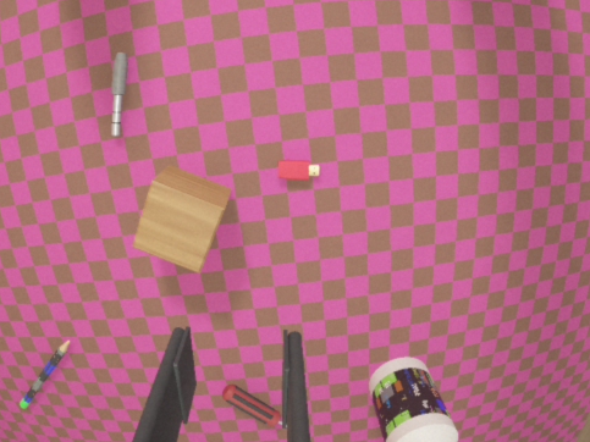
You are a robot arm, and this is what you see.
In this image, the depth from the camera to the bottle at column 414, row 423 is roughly 27 cm.
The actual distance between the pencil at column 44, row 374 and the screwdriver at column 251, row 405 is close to 21 cm.
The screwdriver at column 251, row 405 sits 34 cm from the camera.
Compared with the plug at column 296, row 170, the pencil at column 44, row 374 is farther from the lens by 5 cm.
